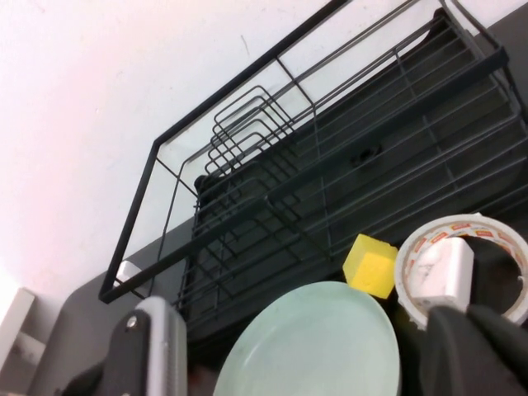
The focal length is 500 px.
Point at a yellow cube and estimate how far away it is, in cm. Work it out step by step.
Position in the image: (369, 263)
Endpoints: (363, 290), (380, 241)
Apparent size = sqrt((380 - 363)**2 + (290 - 241)**2) = 52 px
Physical size ~ 4.8 cm
Distance = focal length * physical size / apparent size = 500 * 4.8 / 52 = 46.2 cm
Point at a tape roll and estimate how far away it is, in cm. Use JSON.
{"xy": [479, 226], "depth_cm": 39.6}
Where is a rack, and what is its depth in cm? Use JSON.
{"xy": [406, 140], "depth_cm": 55.2}
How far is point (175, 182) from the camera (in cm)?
81.5
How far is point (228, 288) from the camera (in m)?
0.588
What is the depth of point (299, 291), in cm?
48.9
